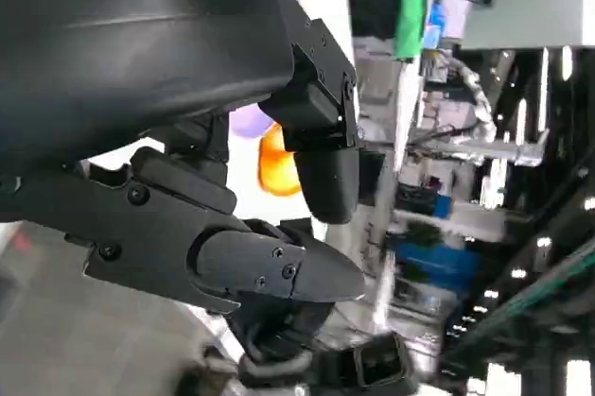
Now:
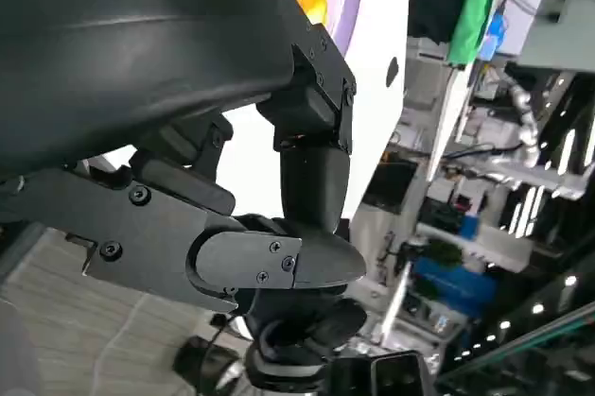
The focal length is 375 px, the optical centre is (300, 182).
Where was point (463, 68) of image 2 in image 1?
[410, 61]
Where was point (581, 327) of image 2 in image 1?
[559, 284]
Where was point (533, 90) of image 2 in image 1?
[480, 69]
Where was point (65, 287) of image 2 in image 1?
[49, 337]
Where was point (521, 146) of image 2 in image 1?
[478, 124]
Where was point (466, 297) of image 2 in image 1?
[452, 274]
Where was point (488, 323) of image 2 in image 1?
[476, 296]
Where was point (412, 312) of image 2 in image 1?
[403, 297]
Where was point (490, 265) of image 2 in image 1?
[467, 239]
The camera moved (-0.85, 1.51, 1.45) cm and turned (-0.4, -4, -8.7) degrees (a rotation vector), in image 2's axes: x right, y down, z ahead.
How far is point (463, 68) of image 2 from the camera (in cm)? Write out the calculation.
Same point in image 1: (410, 61)
Lens distortion: small
With the camera's turn undone = (410, 61) rotated by (0.4, 4, 8.7) degrees = (457, 76)
Shift in y = 76 − 68 = 8 px, too small to triangulate
Depth ≈ 96.0 cm
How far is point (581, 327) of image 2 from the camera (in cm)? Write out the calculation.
Same point in image 1: (559, 284)
Lens distortion: small
With the camera's turn undone = (559, 284) rotated by (0.4, 4, 8.7) degrees = (579, 328)
Shift in x = 579 − 581 = -2 px, too small to triangulate
Depth ≈ 321.2 cm
